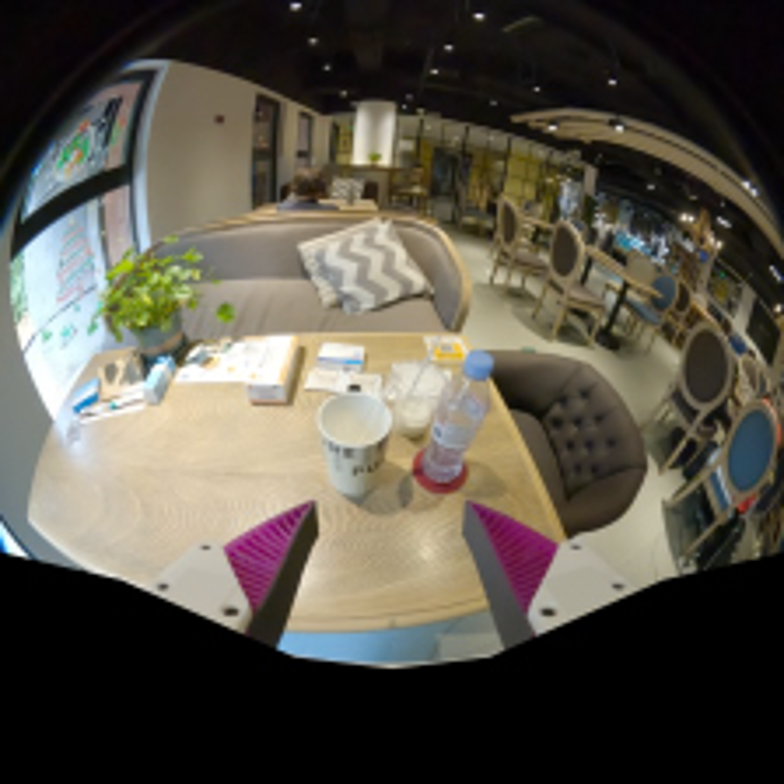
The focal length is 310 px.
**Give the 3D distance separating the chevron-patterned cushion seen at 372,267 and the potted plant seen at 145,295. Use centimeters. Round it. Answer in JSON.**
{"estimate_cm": 96}

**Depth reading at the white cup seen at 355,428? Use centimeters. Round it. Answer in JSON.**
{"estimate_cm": 41}

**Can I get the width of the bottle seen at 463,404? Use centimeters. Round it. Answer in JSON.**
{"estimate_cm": 5}

